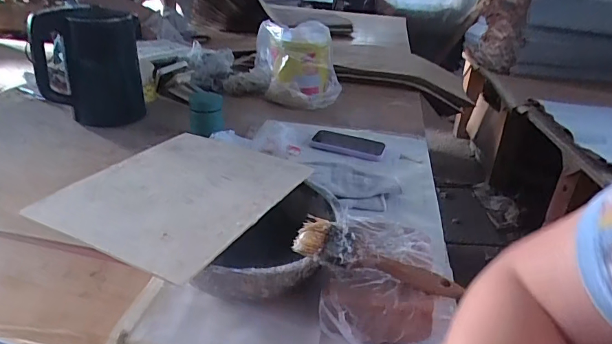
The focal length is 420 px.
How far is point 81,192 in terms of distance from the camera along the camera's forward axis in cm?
51.4

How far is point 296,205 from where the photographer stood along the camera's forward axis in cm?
59.3

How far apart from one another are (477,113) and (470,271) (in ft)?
3.019

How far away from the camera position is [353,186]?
2.261 feet

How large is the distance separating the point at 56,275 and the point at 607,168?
1.343 m

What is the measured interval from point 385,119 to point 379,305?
72.3cm

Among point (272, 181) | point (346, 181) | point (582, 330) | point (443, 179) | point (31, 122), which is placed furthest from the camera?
point (443, 179)

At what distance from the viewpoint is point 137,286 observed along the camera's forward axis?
48.5 cm

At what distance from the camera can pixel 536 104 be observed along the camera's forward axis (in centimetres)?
160.2

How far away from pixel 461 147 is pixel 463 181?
0.350m

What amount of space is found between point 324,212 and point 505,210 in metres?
1.614

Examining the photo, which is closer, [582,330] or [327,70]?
[582,330]

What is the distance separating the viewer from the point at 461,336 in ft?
1.064

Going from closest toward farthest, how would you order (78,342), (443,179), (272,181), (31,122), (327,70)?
(78,342) < (272,181) < (31,122) < (327,70) < (443,179)

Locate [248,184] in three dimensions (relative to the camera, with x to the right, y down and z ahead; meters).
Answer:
(-0.076, 0.017, 0.558)

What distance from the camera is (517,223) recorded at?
6.014ft

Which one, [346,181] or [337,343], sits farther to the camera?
[346,181]

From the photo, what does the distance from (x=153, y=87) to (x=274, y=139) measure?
475 mm

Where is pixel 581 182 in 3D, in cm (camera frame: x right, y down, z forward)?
(84.7, 3.3, 129.4)

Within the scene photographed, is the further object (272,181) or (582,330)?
(272,181)

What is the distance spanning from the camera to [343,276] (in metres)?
0.450

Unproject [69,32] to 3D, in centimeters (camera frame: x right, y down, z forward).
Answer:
(-47.1, -27.7, 83.7)

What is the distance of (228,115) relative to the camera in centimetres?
99.4
